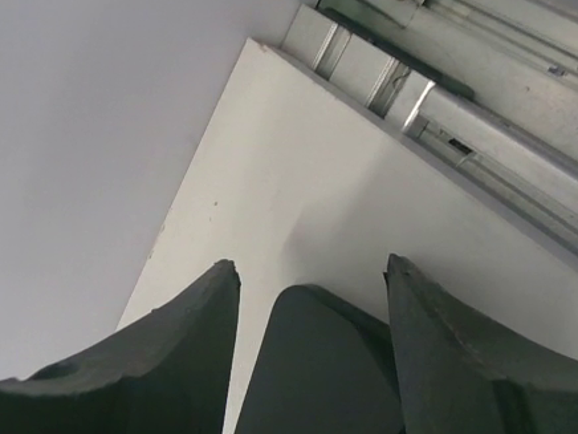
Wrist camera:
**Question:** What distance separates the point at (x=68, y=60) from the camera? (in meters) Just the number.
**Answer:** 0.163

**Question:** Which of the point at (x=336, y=327) or the point at (x=284, y=44) is the shorter distance from the camera?
**Answer:** point at (x=336, y=327)

**Question:** How much distance lies between the point at (x=284, y=44) and the point at (x=158, y=336), point to point? (in meters) Just the number.
**Answer:** 0.145

**Question:** Range to the point at (x=336, y=86)? (in meters) Just the number.
**Answer:** 0.189

**Question:** What depth does the camera see the point at (x=23, y=226) at? (in meters) Just the number.
**Answer:** 0.189

**Question:** Of the point at (x=37, y=223) and the point at (x=158, y=336), which lies nearer to the camera?
**Answer:** point at (x=158, y=336)

**Question:** Judging from the image, how far is the point at (x=68, y=60) from the point at (x=23, y=226)? (in meters) Just the number.
**Answer:** 0.064

